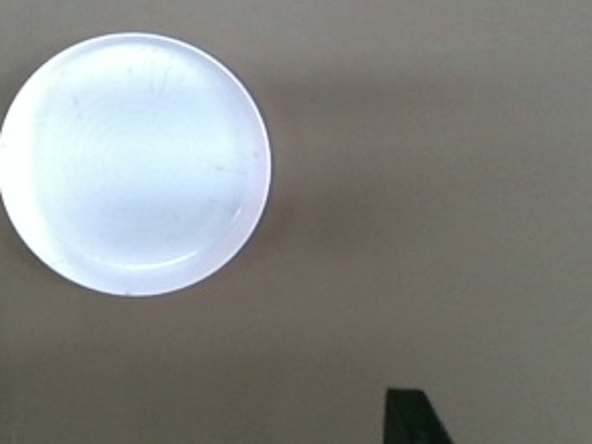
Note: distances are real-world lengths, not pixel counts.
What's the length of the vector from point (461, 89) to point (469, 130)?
Approximately 30 millimeters.
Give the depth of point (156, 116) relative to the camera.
Looks like 527 millimeters.
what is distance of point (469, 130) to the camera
It's 562 millimeters away.
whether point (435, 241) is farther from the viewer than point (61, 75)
yes
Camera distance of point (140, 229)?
It's 552 millimeters away.
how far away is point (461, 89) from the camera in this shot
Estimated at 551 millimeters.
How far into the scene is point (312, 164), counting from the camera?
About 555 millimeters.
